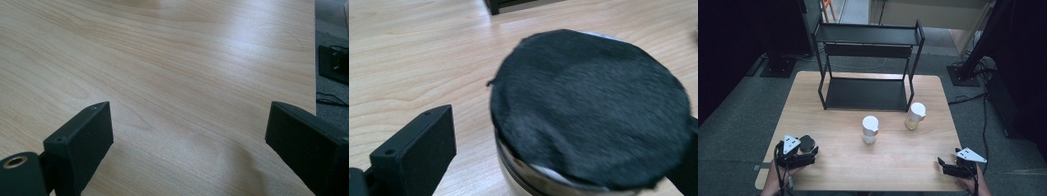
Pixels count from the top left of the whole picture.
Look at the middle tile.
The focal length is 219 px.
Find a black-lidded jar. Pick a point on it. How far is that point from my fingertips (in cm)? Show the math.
Where the fingertips would meet: pixel (548, 116), depth ≈ 11.4 cm
Black-lidded jar: pixel (578, 147), depth ≈ 5.1 cm
Ahead = object depth - fingertip depth = 5.1 - 11.4 = -6.3 cm
Right of the fingertips ≈ 0.2 cm
Down from the fingertips ≈ 0.3 cm
Total distance = √(ahead² + right² + down²) = √((-6.3)² + 0.2² + 0.3²) = 6.3 cm
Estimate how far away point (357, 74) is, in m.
0.212
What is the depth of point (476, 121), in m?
0.180
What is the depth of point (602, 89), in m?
0.061
